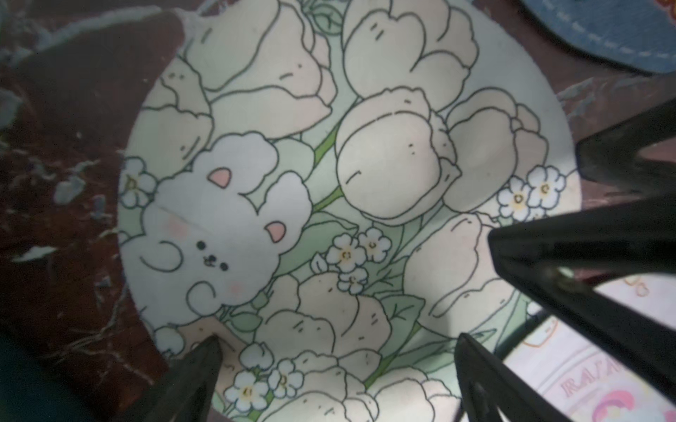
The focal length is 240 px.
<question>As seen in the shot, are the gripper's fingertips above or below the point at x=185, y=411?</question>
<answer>above</answer>
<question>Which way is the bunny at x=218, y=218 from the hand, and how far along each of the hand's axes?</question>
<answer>left: 4.5 centimeters, up: 4.5 centimeters, forward: 1.6 centimeters</answer>
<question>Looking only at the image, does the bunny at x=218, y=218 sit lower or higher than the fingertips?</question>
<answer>higher</answer>
